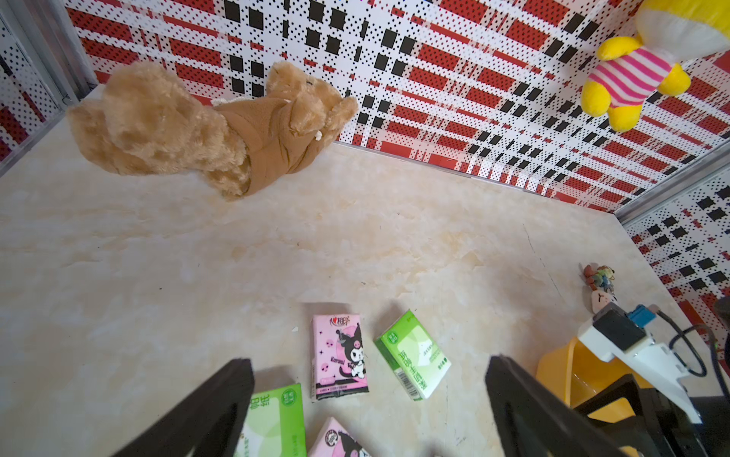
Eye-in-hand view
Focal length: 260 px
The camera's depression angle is 50°.
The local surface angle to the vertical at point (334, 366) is 89°.
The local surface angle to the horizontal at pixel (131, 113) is 56°.
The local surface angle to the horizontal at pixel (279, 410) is 3°.
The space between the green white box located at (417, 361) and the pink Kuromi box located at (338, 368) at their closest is 1.9 cm.
